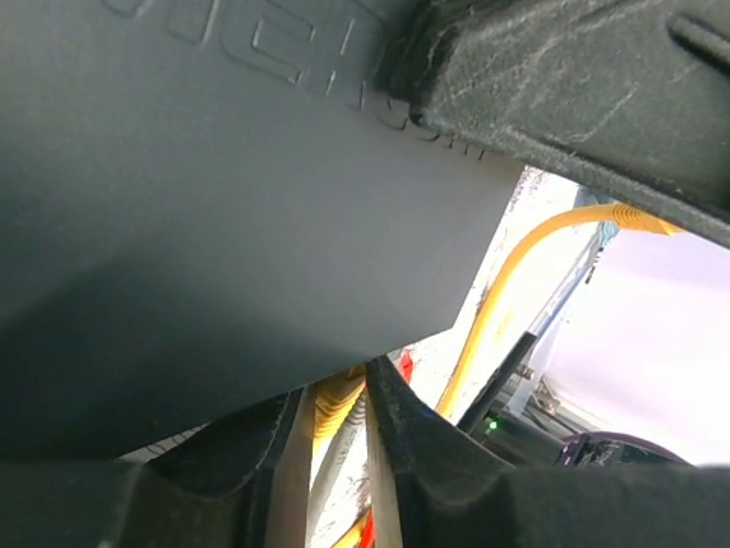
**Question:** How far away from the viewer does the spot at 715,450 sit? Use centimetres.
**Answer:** 64.8 centimetres

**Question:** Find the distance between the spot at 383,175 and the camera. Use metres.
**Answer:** 0.090 metres

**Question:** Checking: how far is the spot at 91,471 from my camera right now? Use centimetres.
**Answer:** 3.3 centimetres

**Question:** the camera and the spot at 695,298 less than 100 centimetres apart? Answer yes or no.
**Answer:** yes

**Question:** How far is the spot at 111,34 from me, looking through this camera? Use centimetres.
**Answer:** 4.3 centimetres

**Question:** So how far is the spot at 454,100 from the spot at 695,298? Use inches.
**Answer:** 24.1 inches

